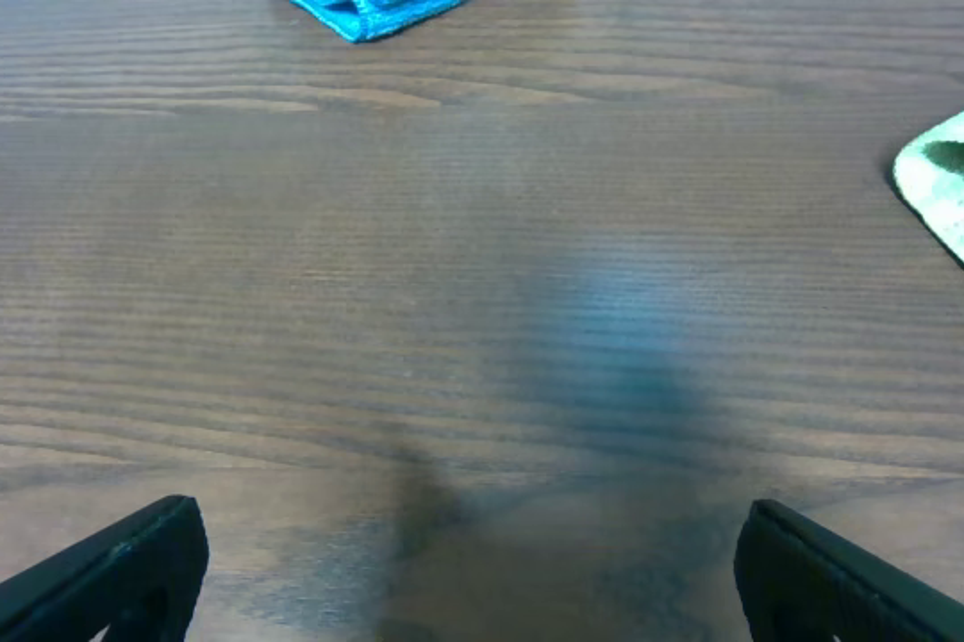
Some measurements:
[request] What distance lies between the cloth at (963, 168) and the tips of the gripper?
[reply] 9.9 in
